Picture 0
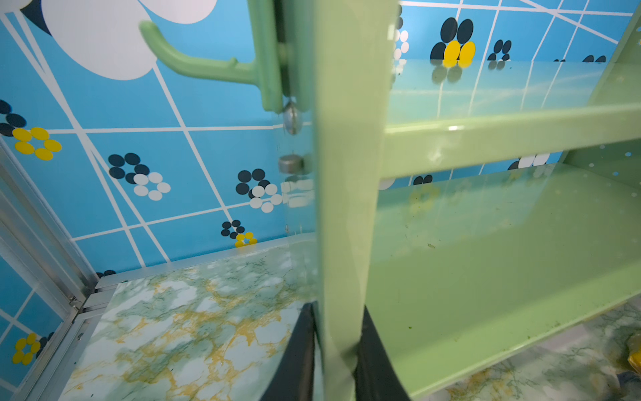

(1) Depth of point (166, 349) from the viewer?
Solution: approx. 26.0cm
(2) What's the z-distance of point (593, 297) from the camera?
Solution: approx. 18.4cm
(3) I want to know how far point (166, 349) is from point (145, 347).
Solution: approx. 2.4cm
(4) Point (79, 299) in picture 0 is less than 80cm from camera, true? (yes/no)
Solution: yes
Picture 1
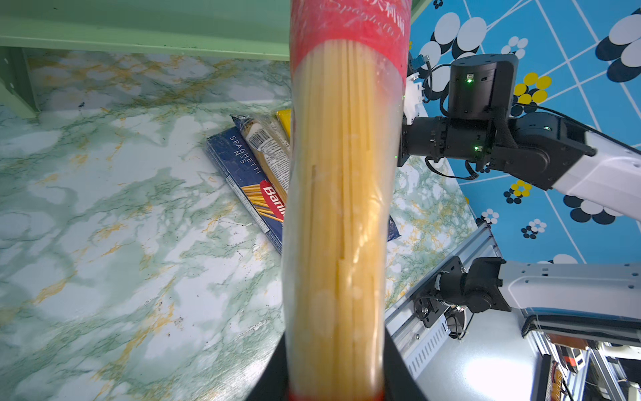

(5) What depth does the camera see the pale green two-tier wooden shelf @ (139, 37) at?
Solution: approx. 23.6cm
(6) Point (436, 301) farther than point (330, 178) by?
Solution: approx. 42.8cm
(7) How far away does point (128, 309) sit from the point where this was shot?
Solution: approx. 26.3cm
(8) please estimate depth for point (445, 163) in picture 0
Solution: approx. 6.3cm
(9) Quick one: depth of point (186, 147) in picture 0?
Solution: approx. 31.6cm
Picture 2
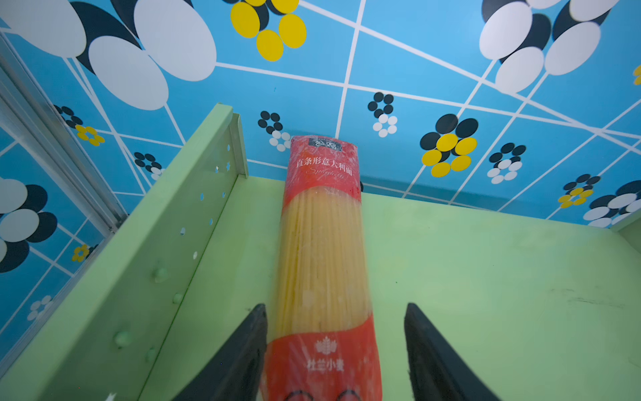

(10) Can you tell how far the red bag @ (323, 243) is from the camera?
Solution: approx. 17.2cm
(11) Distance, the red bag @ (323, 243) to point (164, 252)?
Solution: approx. 10.0cm
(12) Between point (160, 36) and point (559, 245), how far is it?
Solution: approx. 53.8cm
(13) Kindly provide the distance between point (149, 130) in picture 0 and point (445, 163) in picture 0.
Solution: approx. 36.1cm
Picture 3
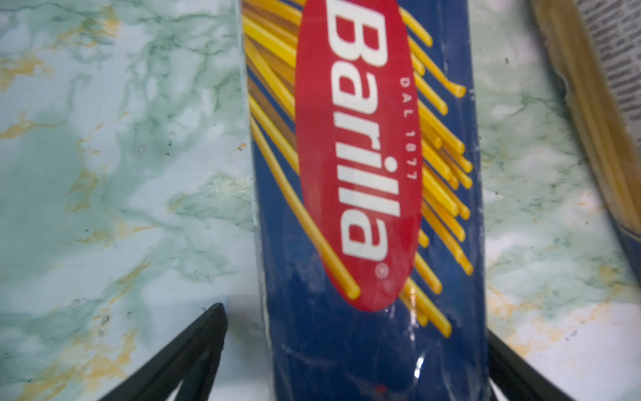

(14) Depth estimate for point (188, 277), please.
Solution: approx. 9.7cm
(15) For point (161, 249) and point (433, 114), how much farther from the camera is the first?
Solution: approx. 3.3cm
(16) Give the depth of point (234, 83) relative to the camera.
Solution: approx. 9.5cm
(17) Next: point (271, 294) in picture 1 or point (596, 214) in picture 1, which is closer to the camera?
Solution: point (271, 294) in picture 1
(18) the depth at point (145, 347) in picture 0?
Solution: approx. 26.0cm
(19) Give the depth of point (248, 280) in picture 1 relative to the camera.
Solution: approx. 33.6cm
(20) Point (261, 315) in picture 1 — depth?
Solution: approx. 33.1cm
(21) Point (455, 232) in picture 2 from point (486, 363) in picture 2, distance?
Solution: approx. 11.3cm
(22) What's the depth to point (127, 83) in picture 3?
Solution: approx. 9.4cm
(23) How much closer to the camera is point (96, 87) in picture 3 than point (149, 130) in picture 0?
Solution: 19.7cm
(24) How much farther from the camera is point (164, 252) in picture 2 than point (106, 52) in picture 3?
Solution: 3.6cm
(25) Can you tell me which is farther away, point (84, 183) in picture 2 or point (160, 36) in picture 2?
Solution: point (84, 183) in picture 2
